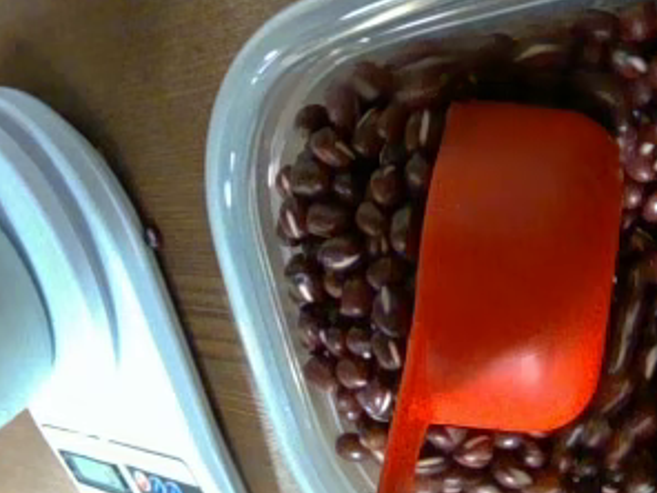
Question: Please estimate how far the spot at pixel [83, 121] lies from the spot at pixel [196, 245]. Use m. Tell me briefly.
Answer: The spot at pixel [83, 121] and the spot at pixel [196, 245] are 0.073 meters apart.

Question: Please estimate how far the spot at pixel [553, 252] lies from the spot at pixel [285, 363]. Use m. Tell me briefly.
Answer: The spot at pixel [553, 252] and the spot at pixel [285, 363] are 0.062 meters apart.

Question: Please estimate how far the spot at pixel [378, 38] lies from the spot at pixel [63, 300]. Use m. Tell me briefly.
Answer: The spot at pixel [378, 38] and the spot at pixel [63, 300] are 0.213 meters apart.

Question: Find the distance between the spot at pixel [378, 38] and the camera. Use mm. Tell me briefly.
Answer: From the viewpoint of this photo, the spot at pixel [378, 38] is 108 millimeters away.

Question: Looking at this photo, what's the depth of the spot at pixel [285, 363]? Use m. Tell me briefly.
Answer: The estimated depth of the spot at pixel [285, 363] from the camera is 0.140 meters.

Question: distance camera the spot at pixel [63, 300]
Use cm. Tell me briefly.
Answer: Along the camera's viewing axis, the spot at pixel [63, 300] is 28.4 centimeters out.

